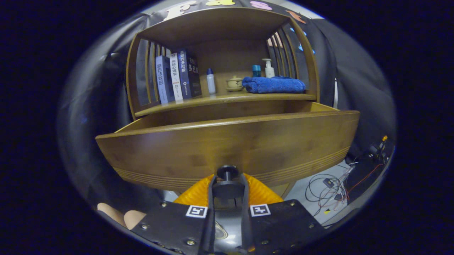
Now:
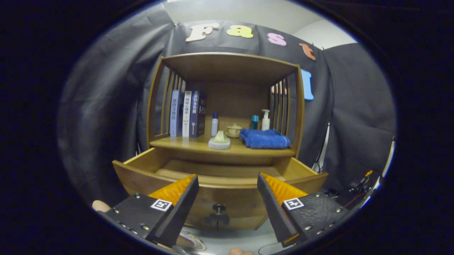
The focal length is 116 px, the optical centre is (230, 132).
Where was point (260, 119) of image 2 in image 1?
[262, 69]
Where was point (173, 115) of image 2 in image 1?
[161, 80]
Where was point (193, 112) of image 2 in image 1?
[183, 70]
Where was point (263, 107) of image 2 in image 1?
[262, 57]
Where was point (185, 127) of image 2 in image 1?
[177, 89]
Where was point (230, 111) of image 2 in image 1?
[226, 66]
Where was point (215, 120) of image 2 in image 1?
[210, 76]
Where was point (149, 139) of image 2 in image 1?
[135, 109]
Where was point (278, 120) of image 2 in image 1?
[284, 68]
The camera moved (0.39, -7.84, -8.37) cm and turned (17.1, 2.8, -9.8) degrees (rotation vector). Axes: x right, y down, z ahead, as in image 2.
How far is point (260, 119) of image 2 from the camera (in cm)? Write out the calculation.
Same point in image 1: (262, 69)
Lens distortion: too large to triangulate
Depth ≈ 69.7 cm
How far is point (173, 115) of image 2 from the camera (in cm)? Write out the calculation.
Same point in image 1: (161, 80)
Lens distortion: too large to triangulate
Depth ≈ 49.7 cm
